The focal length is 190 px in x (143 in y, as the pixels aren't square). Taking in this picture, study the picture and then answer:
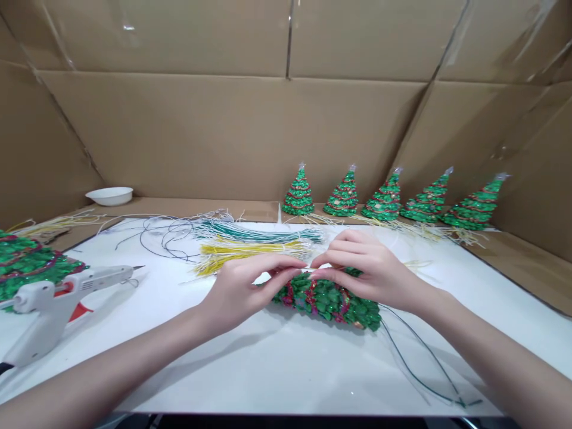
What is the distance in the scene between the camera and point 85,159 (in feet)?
1.705

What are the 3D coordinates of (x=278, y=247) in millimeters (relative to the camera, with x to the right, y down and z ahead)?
(-16, 88, 369)

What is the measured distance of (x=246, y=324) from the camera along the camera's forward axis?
247 millimetres

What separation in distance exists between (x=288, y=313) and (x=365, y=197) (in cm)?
56.1

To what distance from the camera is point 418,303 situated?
0.178 m

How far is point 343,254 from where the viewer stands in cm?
19.4

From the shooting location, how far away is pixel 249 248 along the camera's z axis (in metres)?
0.363

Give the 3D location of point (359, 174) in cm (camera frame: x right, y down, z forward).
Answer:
(24.4, -17.8, 63.7)

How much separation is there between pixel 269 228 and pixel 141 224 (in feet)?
1.087

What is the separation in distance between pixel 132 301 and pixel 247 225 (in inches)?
11.29

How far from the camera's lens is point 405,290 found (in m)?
0.179

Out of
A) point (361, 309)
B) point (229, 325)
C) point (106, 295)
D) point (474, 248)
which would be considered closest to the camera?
point (229, 325)

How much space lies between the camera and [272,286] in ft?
0.645

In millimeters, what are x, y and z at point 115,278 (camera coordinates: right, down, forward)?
(-244, 121, 254)

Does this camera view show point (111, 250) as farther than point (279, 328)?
Yes

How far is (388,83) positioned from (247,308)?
67.9cm

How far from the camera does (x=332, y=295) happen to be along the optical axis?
0.227 metres

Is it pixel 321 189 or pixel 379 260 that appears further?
pixel 321 189

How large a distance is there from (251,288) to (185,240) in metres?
0.296

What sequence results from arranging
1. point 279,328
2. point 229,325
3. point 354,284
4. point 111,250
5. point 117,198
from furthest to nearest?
point 117,198
point 111,250
point 279,328
point 354,284
point 229,325

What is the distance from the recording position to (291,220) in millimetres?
530

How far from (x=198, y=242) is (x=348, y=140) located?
56.9cm

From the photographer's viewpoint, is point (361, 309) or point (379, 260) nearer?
point (379, 260)
